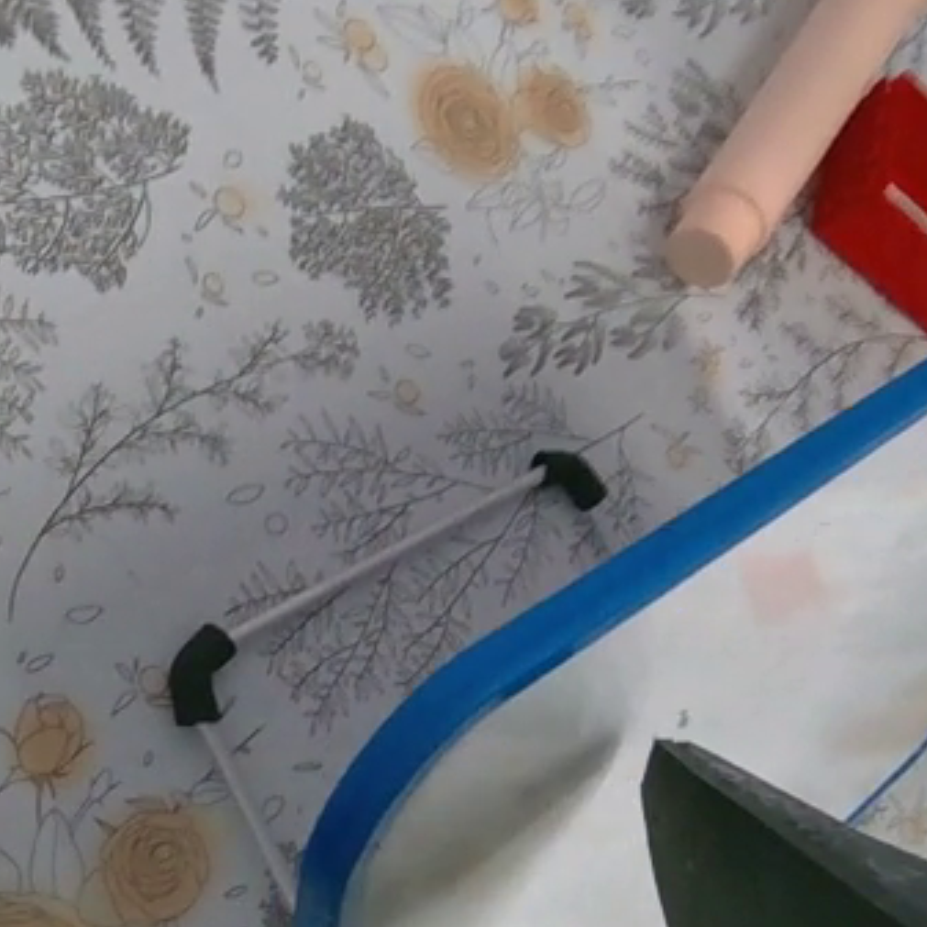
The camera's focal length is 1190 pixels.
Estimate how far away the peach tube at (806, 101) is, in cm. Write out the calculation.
Physical span ≈ 3.2 cm
Edge pixels: (769, 75), (840, 126)
Span in pixels = √((840 - 769)² + (126 - 75)²) = 87 px
Distance = focal length × physical span / span in pixels = 1190 × 3.2 / 87 = 43.8 cm
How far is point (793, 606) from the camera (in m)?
0.174
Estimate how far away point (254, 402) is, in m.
0.317
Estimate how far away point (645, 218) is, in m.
0.407
